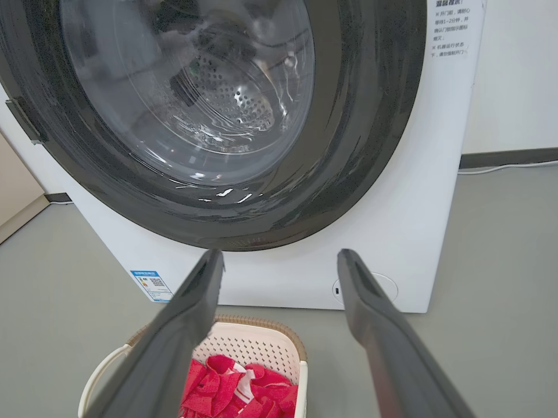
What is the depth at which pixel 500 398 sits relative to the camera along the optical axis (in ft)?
1.352

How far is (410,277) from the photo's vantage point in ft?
1.544

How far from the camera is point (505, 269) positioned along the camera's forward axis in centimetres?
56.8

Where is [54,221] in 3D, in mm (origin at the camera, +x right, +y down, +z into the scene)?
(-944, 54, 1167)

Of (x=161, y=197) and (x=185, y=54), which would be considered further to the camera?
(x=161, y=197)

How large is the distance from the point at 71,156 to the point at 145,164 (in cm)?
10.7

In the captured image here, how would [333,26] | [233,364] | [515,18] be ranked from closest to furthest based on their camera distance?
[333,26], [233,364], [515,18]

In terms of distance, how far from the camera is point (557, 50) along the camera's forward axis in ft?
2.147

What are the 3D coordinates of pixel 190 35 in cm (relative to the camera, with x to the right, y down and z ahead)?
(-10.6, -20.9, 33.7)

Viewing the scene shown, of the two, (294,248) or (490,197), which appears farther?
(490,197)

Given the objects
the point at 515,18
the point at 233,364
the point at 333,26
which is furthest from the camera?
the point at 515,18

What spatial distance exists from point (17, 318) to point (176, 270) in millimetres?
599

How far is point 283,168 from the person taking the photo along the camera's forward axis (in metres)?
0.362

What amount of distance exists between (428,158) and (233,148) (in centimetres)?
25.3

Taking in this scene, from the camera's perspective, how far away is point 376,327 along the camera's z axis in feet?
0.242

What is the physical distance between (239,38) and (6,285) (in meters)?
1.138

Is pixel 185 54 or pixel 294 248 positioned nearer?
pixel 185 54

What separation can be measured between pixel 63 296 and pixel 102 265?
12.9 centimetres

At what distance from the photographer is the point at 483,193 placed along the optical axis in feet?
2.429

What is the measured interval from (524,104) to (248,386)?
95.5 cm

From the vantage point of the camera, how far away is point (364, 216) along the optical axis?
40.9cm

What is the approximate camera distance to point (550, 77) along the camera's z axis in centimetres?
69.5

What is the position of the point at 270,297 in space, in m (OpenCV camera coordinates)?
(-0.017, 0.187, 0.595)
